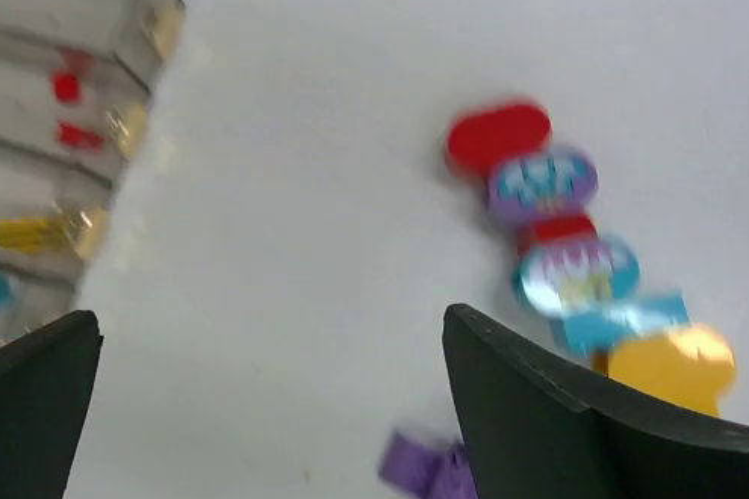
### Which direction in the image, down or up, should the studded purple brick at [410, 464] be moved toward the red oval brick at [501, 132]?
up

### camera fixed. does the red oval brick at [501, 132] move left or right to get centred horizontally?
left

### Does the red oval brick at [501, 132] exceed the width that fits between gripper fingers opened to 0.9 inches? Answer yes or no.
yes

